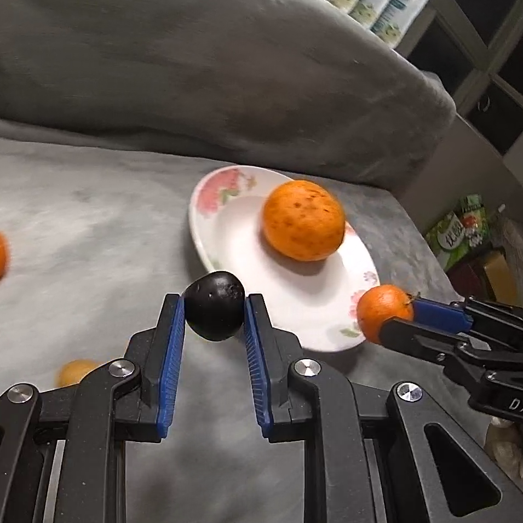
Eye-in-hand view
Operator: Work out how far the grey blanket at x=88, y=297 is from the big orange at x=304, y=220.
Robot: Roughly 16.1 cm in a straight line.
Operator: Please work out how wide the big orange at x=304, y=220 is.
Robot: About 6.7 cm.
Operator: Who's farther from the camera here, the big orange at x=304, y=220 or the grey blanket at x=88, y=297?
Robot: I'd go with the big orange.
